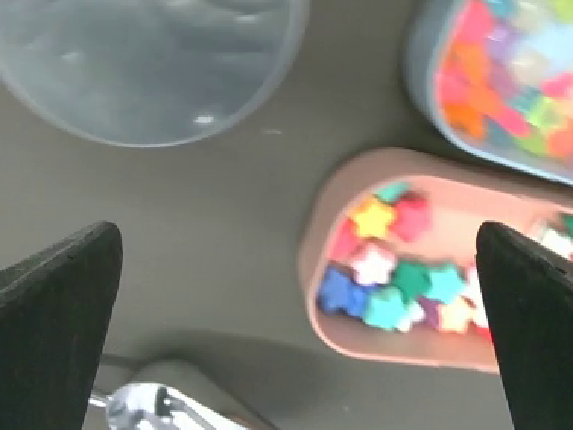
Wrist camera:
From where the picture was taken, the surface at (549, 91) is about 11 inches away.
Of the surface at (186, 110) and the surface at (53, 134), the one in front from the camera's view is the surface at (186, 110).
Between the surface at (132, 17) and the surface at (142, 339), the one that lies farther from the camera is the surface at (142, 339).
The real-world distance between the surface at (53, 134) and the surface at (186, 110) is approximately 5 inches.
